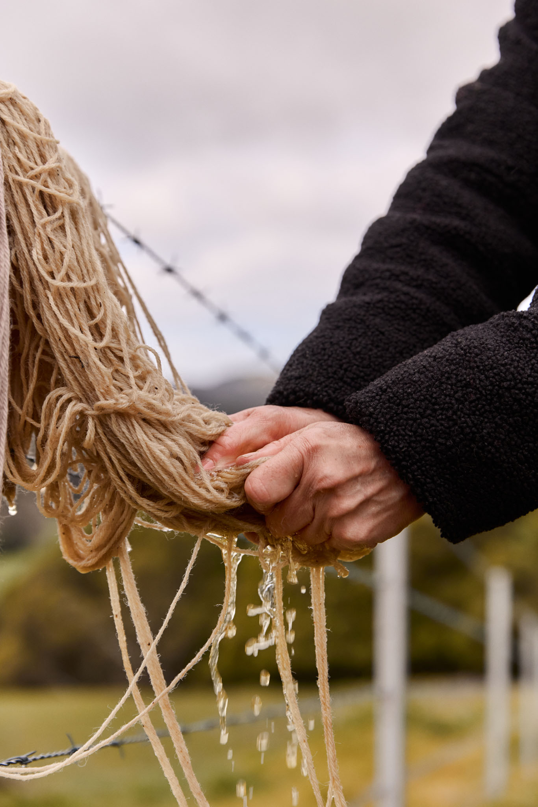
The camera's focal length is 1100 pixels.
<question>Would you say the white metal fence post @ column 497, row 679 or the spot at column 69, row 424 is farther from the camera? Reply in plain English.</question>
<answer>Ranking the white metal fence post @ column 497, row 679 and the spot at column 69, row 424 by depth, the farther comes out as the white metal fence post @ column 497, row 679.</answer>
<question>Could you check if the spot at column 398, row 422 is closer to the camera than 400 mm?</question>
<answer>no</answer>
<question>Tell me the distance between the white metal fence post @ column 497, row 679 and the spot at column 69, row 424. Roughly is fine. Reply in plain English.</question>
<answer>distance from the white metal fence post @ column 497, row 679 to the spot at column 69, row 424 is roughly 4259 mm</answer>
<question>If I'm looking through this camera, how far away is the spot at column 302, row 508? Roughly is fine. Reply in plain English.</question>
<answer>From the lens, the spot at column 302, row 508 is about 1114 mm away.</answer>
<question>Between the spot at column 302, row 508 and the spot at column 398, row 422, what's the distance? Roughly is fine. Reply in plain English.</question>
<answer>The actual distance between the spot at column 302, row 508 and the spot at column 398, row 422 is close to 131 mm.</answer>
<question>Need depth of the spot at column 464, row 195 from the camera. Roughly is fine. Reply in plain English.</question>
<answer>The spot at column 464, row 195 sits 1396 mm from the camera.</answer>
